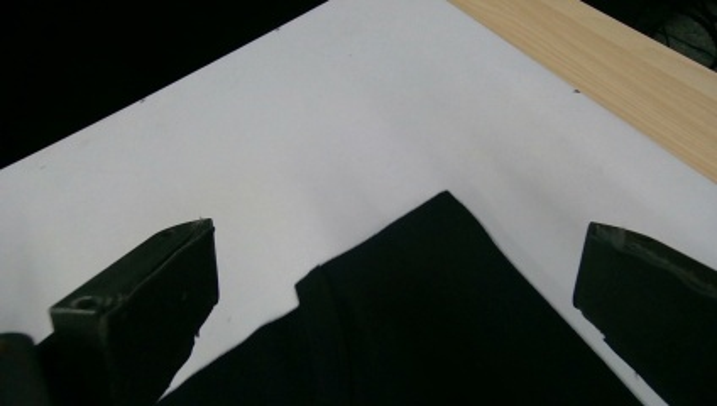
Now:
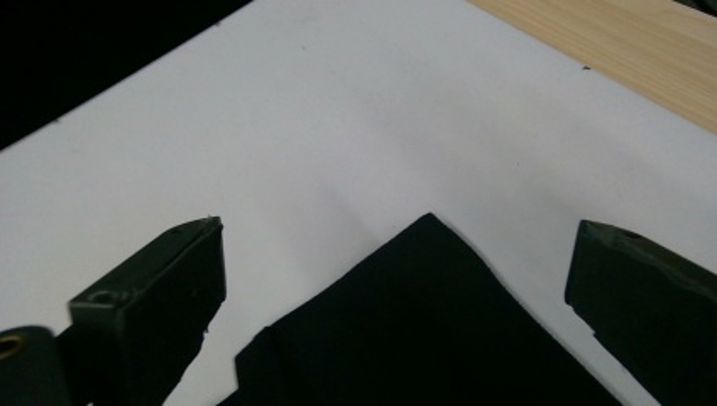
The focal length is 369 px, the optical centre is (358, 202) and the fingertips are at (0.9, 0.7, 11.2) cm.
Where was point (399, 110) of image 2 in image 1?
[424, 113]
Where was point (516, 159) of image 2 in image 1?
[515, 157]
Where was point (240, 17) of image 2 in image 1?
[298, 24]
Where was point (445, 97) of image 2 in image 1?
[462, 105]
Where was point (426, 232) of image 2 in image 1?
[441, 209]
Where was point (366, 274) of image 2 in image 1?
[380, 244]
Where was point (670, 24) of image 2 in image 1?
[651, 60]
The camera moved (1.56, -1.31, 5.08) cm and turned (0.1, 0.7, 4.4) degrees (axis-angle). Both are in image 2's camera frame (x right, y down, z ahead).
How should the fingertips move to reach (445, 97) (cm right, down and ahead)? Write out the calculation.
Same point in image 1: (462, 105)
Lens distortion: small
Without the rotation = (462, 105) rotated by (-0.1, -0.7, -4.4) degrees = (449, 99)
Disparity in x = 449 - 445 = 4 px, too small to triangulate
Depth: about 19.0 cm
Right of the camera = (x - centre x) * depth / focal length = (445 - 358) * 19.0 / 369 = 4.5 cm
Down from the camera = (y - centre y) * depth / focal length = (97 - 202) * 19.0 / 369 = -5.4 cm
Offset = (right, down, depth) - fingertips = (4.5, -5.4, 19.0) - (0.9, 0.7, 11.2) = (3.6, -6.1, 7.8) cm
Between the fingers? no
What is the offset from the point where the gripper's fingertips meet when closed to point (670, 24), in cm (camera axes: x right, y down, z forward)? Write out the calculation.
Same point in image 1: (651, 60)
Lens distortion: small
Without the rotation = (651, 60) rotated by (-0.1, -0.7, -4.4) degrees = (632, 40)
Disparity in x = 632 - 670 = -38 px
Pixels from centre = 632 - 358 = 274 px
Depth = (focal length * move right - pixels from centre * move ahead) / disparity = (369 * 1.56 - 274 * 5.08) / (-38) = (575.64 - 1391.92) / (-38) = -816.28 / (-38) = 21.5 cm
Right of the camera: about 18.4 cm
Down from the camera: about -10.4 cm
Offset = (right, down, depth) - fingertips = (18.4, -10.4, 21.5) - (0.9, 0.7, 11.2) = (17.5, -11.1, 10.3) cm
Between the fingers? no
